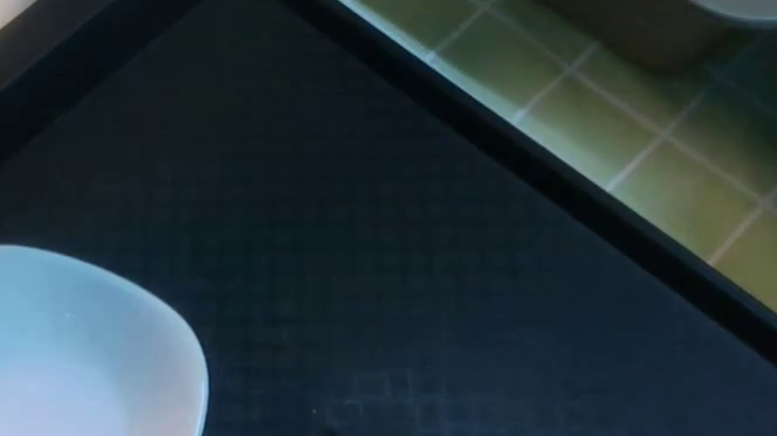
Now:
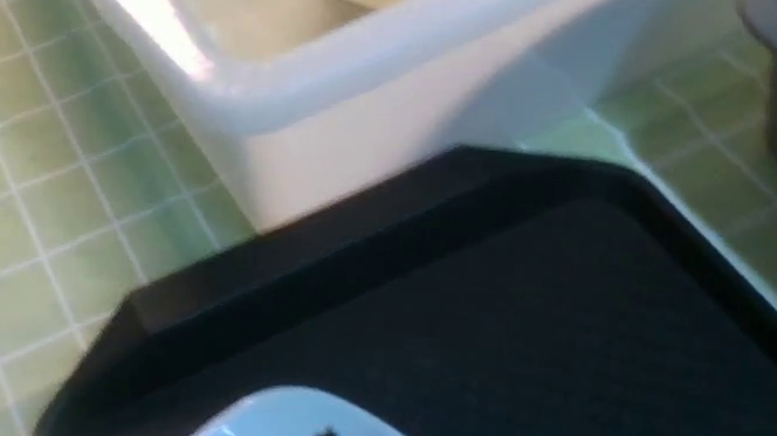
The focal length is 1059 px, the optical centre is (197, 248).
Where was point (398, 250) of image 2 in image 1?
[55, 83]
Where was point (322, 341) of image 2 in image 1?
[3, 195]
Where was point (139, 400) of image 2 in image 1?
out of view
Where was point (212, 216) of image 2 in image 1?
out of view
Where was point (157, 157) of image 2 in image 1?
out of view
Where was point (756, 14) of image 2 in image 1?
out of view
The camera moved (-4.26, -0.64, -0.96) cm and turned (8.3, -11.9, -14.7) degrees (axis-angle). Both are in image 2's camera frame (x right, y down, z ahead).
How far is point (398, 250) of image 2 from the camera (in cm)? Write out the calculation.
Match in image 1: (55, 83)
Lens distortion: small
With the camera's turn undone = (55, 83) rotated by (-8.3, 11.9, 14.7) degrees = (301, 235)
Parallax in x = 301 - 398 = -97 px
Pixels from centre = 301 - 197 = 104 px
Depth = (focal length × move right - pixels from centre × move ahead) / parallax = (1059 × (-4.26) - 104 × (-0.96)) / (-97) = (-4511.34 - (-99.84)) / (-97) = -4411.5 / (-97) = 45.5 cm
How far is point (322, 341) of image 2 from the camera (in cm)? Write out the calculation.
Match in image 1: (3, 195)
Lens distortion: small
With the camera's turn undone = (3, 195) rotated by (-8.3, 11.9, 14.7) degrees = (223, 328)
Parallax in x = 223 - 322 = -99 px
Pixels from centre = 223 - 197 = 26 px
Depth = (focal length × move right - pixels from centre × move ahead) / parallax = (1059 × (-4.26) - 26 × (-0.96)) / (-99) = (-4511.34 - (-24.96)) / (-99) = -4486.38 / (-99) = 45.3 cm
